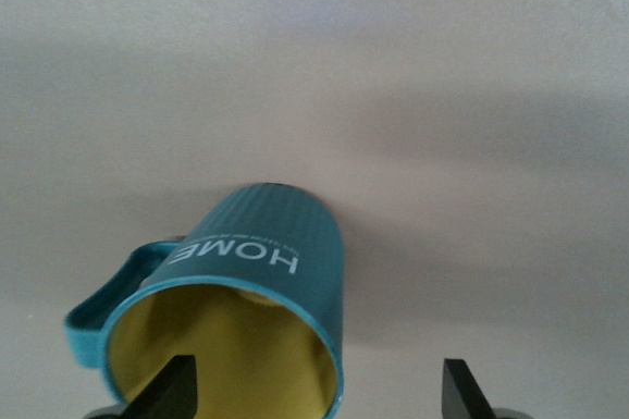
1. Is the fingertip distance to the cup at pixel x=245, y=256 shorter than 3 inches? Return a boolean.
True
